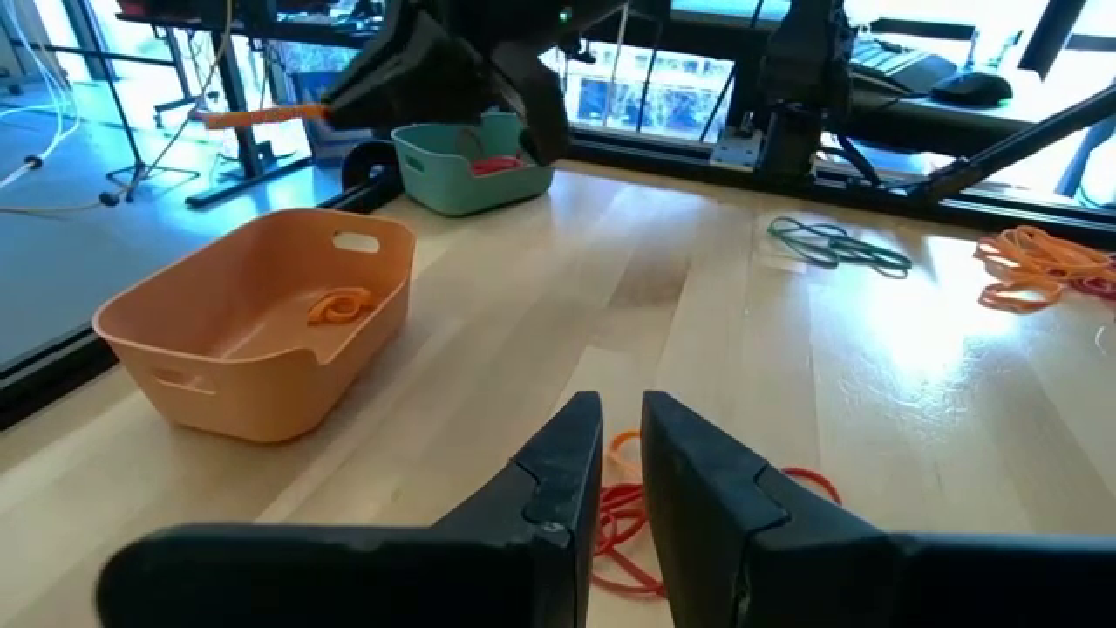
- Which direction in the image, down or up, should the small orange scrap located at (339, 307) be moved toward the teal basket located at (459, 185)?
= up
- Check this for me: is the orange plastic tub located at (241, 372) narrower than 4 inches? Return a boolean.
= False
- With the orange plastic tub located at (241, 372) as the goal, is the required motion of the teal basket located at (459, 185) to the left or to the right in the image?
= left
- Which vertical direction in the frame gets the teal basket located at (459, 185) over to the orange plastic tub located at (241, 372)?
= down
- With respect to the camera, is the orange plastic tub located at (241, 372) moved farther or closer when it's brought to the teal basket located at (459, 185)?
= farther
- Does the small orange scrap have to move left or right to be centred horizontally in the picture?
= right
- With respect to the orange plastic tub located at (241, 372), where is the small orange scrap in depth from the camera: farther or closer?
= farther
